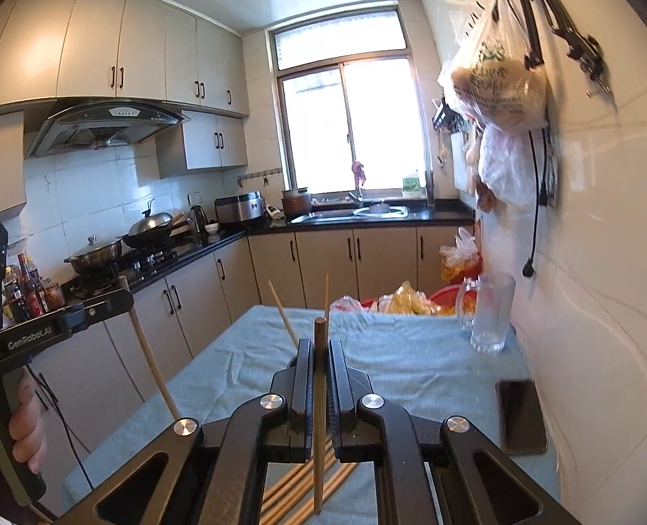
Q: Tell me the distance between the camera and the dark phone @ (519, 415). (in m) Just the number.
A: 0.30
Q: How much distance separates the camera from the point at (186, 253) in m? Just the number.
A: 1.40
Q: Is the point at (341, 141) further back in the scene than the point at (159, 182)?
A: Yes.
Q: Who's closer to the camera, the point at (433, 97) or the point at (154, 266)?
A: point at (154, 266)
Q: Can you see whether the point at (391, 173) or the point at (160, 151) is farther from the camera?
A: point at (391, 173)
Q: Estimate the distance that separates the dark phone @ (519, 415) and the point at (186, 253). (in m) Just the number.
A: 1.56
